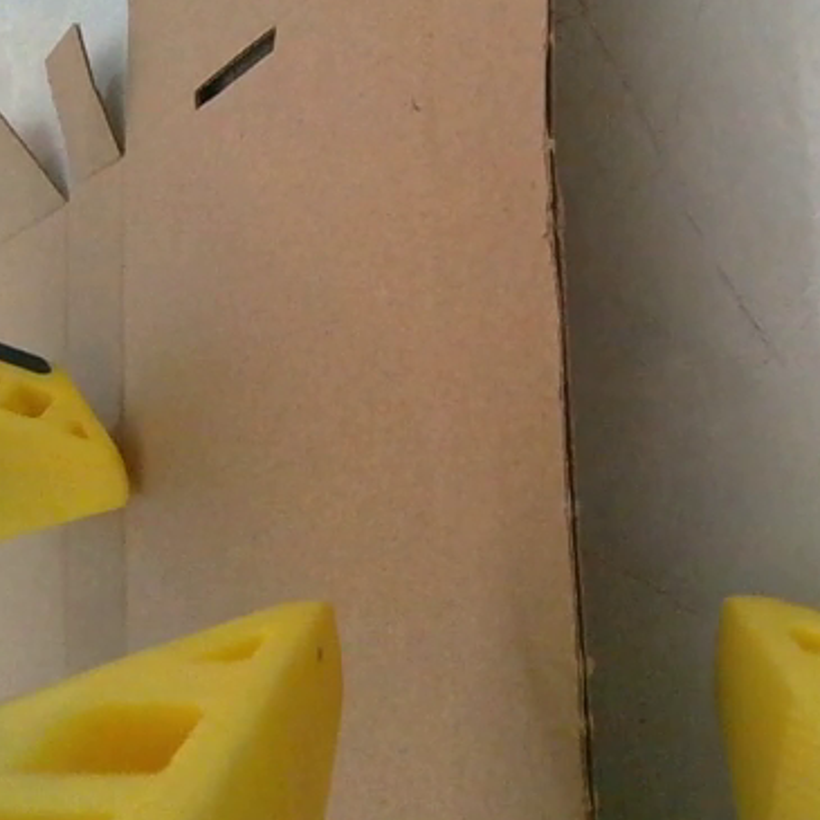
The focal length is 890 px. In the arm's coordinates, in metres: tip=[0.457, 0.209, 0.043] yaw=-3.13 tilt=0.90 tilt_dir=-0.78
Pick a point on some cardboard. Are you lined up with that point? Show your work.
Cardboard: pixel (299, 293)
Spot straight below the gripper: (669, 605)
Offset right in the image ≈ -0.078 m
Offset up in the image ≈ 0.050 m
Image right, in the arm's axes = (cos(yaw), sin(yaw)) = (cos(-3.13), sin(-3.13)) = (-1.000, -0.012)
Image up, in the arm's axes = (-sin(yaw), cos(yaw)) = (0.012, -1.000)
Move = offset right × image right + offset up × image up = -0.078 × (-1.000, -0.012) + 0.050 × (0.012, -1.000) = (0.079, -0.049) m
Goal = tip + move = (0.457, 0.209) + (0.079, -0.049) = (0.536, 0.160) m
Length of the move = √(0.079² + (-0.049)²) = 0.093 m
Lined up (within 0.02 m)? 0.093 ≥ 0.02, so no
